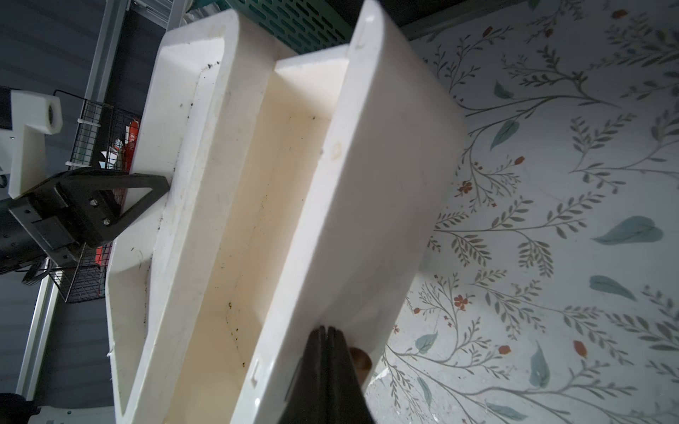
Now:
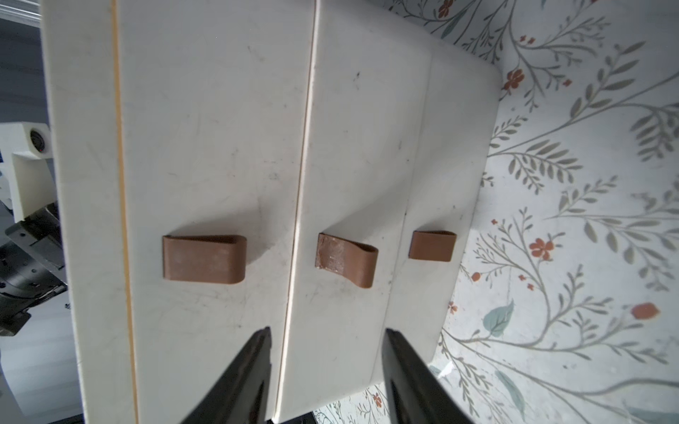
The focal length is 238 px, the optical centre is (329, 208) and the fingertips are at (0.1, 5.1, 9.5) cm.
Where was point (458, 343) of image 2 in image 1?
[395, 355]
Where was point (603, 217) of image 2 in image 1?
[496, 292]
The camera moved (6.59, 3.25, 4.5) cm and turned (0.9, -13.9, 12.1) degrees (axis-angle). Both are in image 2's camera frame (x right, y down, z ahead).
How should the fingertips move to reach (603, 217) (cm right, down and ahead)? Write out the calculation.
In image 1: (496, 292)
Lens distortion: small, but non-square pixels can throw off triangulation
Depth: about 13.3 cm
Right of the camera = (x - centre x) * depth / focal length = (603 - 329) * 13.3 / 238 = 15.3 cm
Down from the camera = (y - centre y) * depth / focal length = (217 - 208) * 13.3 / 238 = 0.5 cm
From the fingertips = (right, down, depth) - fingertips = (15.3, 0.5, 13.3) - (0.1, 5.1, 9.5) = (15.2, -4.6, 3.8) cm
Between the fingers? no
